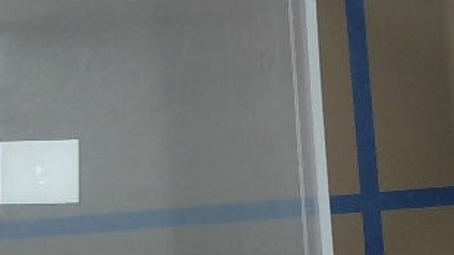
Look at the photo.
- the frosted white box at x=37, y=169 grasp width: 44mm.
